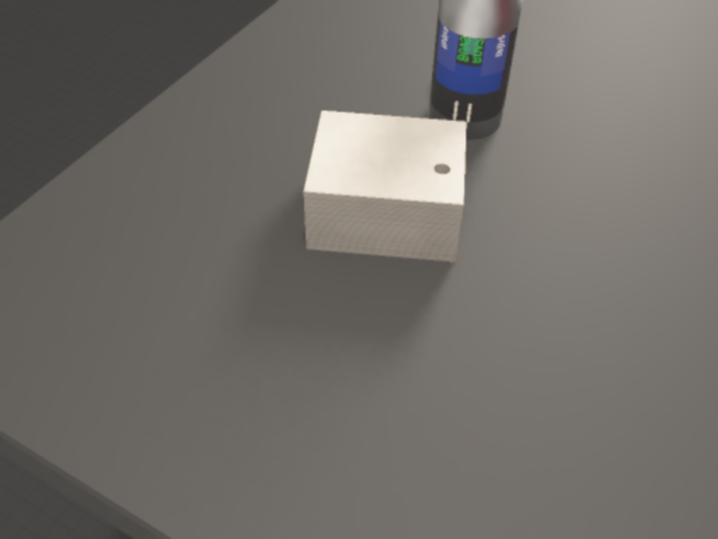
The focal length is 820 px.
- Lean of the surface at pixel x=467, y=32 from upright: 1°
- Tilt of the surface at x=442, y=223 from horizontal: 90°
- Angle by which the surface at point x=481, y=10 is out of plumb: 25°
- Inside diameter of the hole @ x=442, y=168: 0.4 in
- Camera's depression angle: 48°
